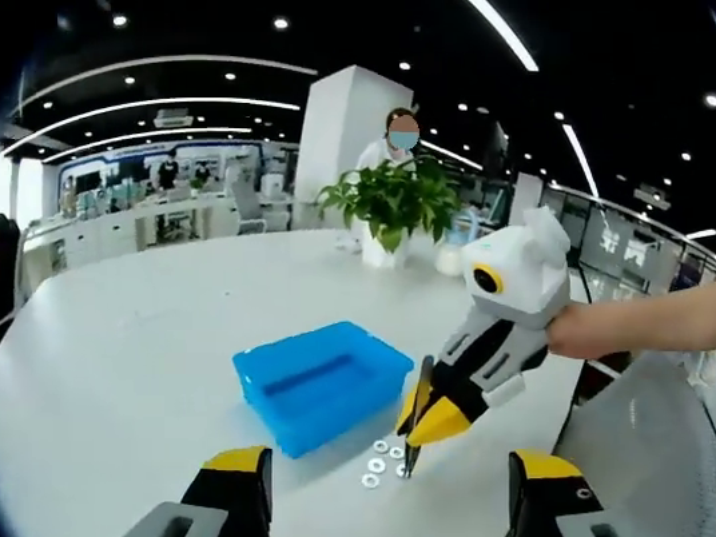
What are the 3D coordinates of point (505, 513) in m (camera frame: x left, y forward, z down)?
(-0.126, 0.151, 0.213)

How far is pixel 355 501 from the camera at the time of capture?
17.5 cm

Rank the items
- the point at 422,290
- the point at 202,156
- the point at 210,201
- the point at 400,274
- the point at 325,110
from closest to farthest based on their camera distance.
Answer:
1. the point at 422,290
2. the point at 400,274
3. the point at 210,201
4. the point at 325,110
5. the point at 202,156

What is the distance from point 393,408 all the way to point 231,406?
0.618ft

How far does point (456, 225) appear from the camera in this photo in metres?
0.815

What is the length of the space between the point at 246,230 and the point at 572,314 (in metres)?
2.393

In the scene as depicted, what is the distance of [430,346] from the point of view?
17.12 inches

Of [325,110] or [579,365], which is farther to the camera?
[325,110]

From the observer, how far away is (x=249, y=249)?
901 mm

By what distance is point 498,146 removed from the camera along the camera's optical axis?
153.3 cm

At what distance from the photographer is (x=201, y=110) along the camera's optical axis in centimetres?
377.6

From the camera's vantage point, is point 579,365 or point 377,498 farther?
point 579,365

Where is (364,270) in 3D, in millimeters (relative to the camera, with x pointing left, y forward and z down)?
(-17, 784, 6)

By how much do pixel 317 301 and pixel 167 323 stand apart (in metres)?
0.298

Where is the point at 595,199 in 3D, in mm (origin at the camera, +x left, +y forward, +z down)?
(-4435, 3909, -1591)

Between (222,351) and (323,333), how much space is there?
15.8cm

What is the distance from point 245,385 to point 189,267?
57.4 cm

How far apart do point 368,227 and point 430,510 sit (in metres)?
0.748

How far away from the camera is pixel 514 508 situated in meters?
0.059

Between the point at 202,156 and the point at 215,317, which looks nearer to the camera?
the point at 215,317

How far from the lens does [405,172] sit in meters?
0.737

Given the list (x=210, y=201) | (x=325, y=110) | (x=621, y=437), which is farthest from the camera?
(x=325, y=110)

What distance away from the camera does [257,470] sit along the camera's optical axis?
0.077 meters
